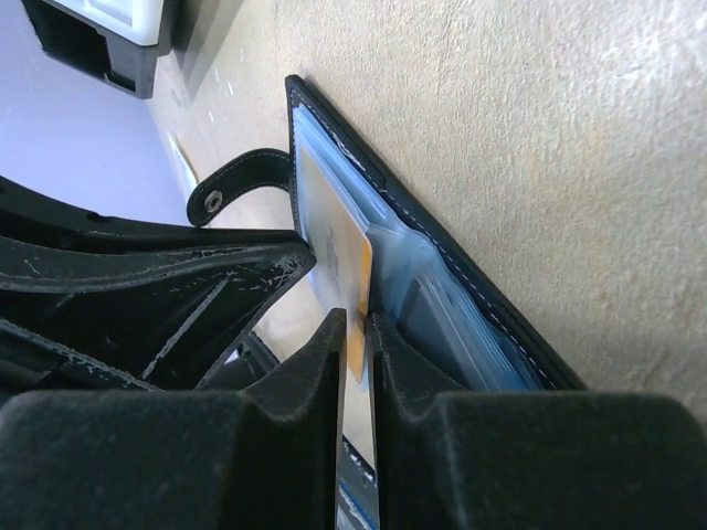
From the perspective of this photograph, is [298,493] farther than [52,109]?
No

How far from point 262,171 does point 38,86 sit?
1.991 feet

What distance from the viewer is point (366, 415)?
0.789 ft

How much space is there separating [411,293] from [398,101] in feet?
0.168

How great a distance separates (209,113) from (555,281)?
0.881 feet

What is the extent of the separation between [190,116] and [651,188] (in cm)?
36.1

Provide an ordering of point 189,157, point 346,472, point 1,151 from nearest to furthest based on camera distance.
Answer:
point 346,472 < point 189,157 < point 1,151

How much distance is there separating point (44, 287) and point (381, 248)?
101 millimetres

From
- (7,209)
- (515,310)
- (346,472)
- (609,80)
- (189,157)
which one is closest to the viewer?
(609,80)

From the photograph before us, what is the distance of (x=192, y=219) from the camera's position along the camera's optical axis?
17.3cm

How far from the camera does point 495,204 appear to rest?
0.089m

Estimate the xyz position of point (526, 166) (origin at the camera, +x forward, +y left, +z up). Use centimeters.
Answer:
(7.8, -3.0, 1.9)

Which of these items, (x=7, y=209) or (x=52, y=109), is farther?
(x=52, y=109)

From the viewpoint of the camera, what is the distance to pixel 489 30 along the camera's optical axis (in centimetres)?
7.4

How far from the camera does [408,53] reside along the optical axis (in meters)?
0.095

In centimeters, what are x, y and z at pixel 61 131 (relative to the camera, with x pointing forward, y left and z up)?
(60.8, 42.6, 19.7)

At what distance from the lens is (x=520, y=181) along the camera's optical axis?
3.18 inches

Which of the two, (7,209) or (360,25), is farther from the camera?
(7,209)

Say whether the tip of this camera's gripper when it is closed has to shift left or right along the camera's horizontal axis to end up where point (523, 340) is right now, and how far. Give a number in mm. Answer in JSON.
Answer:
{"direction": "right", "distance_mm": 36}

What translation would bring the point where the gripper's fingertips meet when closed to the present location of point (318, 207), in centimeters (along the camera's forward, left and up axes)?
(1.4, 1.5, 4.0)

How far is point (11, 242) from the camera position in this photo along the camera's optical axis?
0.427 ft

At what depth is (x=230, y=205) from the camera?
1.137 feet

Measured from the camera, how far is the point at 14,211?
0.142 meters

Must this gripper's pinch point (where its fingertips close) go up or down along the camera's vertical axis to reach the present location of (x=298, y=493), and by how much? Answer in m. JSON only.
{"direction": "down", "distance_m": 0.016}

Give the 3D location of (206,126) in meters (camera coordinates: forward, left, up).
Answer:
(0.314, 0.113, 0.105)

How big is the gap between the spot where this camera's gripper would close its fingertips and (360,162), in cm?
5.3

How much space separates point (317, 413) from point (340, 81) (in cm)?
9.6
